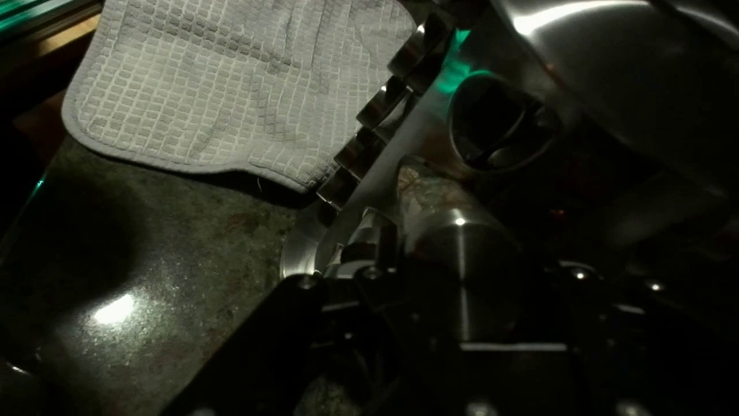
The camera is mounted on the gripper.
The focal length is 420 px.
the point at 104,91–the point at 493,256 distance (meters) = 0.46
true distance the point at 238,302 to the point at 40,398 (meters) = 0.15
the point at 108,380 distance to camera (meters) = 0.33
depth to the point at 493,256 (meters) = 0.14
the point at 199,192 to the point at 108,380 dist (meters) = 0.18
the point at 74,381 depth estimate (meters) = 0.32
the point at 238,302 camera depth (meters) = 0.39
